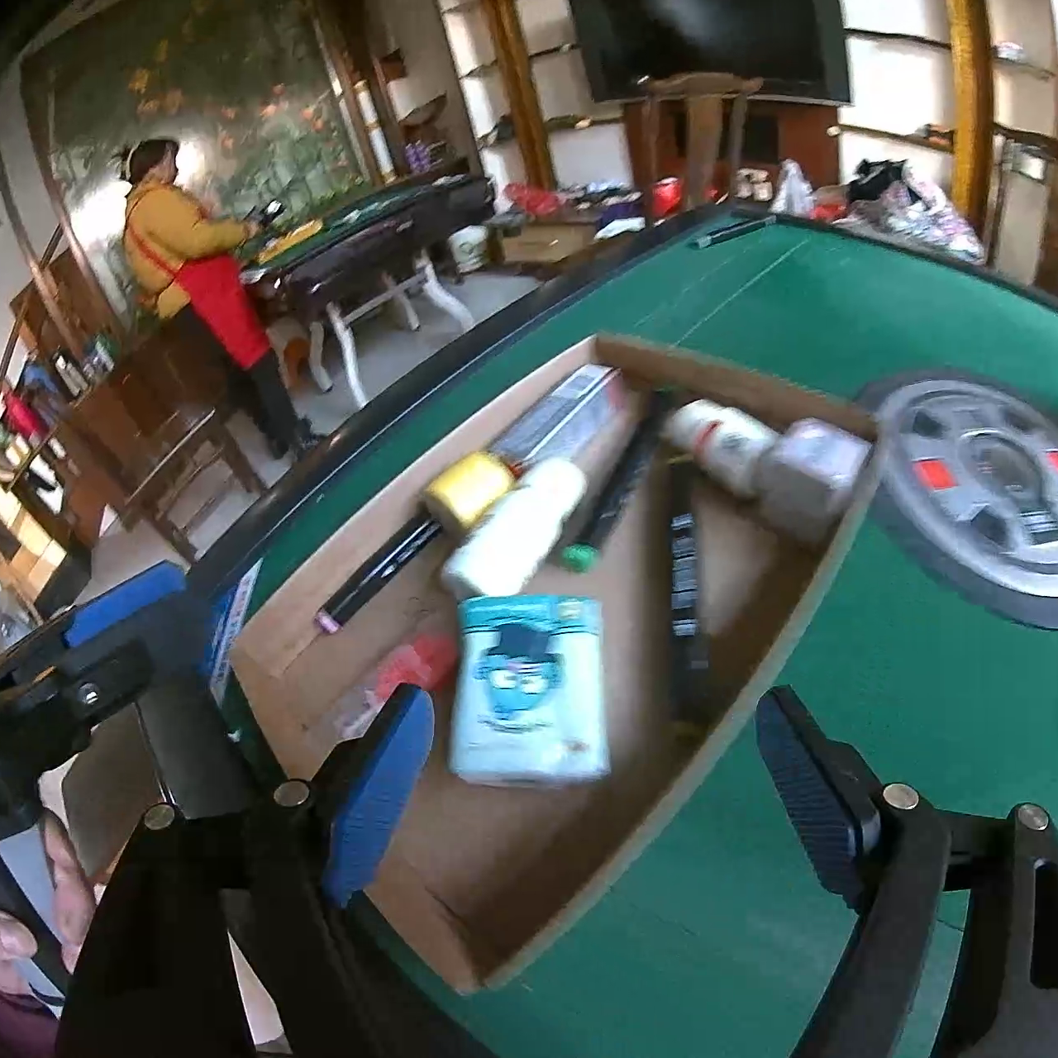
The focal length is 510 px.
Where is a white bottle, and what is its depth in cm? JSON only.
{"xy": [518, 529], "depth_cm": 22.2}
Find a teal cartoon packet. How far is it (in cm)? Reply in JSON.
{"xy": [528, 698], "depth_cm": 17.6}
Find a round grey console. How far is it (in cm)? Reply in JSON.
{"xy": [1006, 504], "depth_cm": 22.5}
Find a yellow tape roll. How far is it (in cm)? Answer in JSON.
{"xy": [469, 488], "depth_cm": 23.9}
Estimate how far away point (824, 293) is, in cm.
40.3
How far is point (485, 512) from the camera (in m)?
0.233
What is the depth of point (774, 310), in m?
0.389
